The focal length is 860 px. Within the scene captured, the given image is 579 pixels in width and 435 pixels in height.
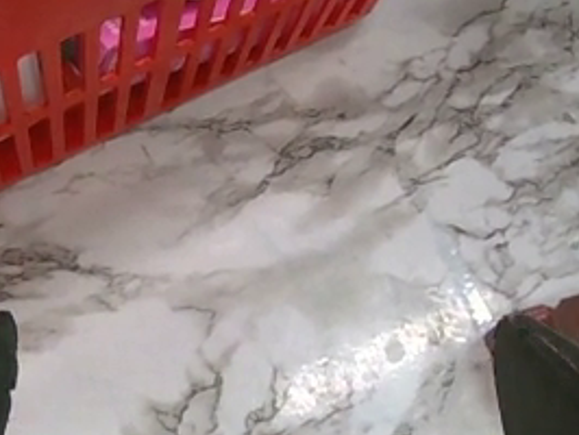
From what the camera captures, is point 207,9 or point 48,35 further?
point 207,9

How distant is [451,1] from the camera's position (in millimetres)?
450

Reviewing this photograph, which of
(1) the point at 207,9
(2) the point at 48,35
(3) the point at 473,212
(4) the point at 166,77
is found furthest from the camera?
(3) the point at 473,212

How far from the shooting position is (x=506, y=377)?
0.14 m

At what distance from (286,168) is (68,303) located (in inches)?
4.53

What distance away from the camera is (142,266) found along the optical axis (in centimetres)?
36.4

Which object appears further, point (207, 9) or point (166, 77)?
point (166, 77)

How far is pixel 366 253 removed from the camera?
0.38 m

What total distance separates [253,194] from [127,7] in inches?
4.92

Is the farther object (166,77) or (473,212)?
(473,212)

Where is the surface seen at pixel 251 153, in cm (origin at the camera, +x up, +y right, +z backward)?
(2.9, -1.8, -39.5)

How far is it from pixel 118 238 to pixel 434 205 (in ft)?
0.48

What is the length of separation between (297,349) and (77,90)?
139 mm

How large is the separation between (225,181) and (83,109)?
8.0 cm

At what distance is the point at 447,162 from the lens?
0.41m

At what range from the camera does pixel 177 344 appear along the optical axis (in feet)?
1.16

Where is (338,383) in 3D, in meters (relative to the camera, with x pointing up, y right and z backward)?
(-0.070, 0.021, -0.358)

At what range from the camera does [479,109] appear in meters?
0.42

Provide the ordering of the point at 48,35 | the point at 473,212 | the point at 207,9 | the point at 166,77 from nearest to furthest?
1. the point at 48,35
2. the point at 207,9
3. the point at 166,77
4. the point at 473,212

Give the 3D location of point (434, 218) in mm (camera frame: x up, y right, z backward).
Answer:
(-1, 67, -397)

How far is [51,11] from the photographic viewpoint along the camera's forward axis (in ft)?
0.85

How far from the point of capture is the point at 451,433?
35.7 centimetres

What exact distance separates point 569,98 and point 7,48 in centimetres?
28.8
